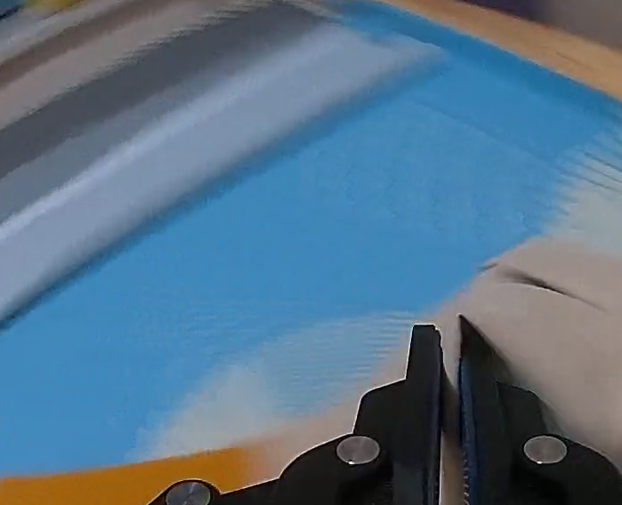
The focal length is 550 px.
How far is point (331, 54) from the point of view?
0.622 m

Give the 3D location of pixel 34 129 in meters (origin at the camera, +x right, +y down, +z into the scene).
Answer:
(-0.474, -0.186, 0.824)

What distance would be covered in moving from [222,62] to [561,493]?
2.598 feet

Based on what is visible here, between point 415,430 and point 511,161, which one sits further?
point 511,161

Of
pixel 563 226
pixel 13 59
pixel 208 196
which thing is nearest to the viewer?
pixel 563 226

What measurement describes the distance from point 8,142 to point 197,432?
733 millimetres

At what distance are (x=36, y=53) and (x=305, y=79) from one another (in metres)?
0.617

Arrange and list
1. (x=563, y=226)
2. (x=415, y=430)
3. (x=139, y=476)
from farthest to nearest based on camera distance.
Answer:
(x=563, y=226), (x=139, y=476), (x=415, y=430)

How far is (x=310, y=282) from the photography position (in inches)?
14.90

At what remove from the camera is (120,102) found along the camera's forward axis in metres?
0.780

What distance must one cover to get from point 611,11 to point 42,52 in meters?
1.013

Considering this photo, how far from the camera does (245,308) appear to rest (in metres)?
0.380

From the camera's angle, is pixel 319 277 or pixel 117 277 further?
pixel 117 277

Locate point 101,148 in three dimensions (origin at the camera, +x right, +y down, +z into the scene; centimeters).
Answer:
(-27.9, -12.6, 67.8)

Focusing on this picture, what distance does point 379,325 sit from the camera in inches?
13.13

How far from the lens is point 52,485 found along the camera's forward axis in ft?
0.853

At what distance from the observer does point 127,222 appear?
19.67 inches

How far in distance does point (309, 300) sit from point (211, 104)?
33.5cm

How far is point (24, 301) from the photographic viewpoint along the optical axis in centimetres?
46.4

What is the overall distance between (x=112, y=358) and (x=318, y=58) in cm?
41.9

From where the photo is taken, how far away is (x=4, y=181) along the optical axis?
70.8cm

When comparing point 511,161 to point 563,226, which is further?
point 511,161

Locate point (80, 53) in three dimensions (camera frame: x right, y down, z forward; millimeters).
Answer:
(-450, -348, 922)
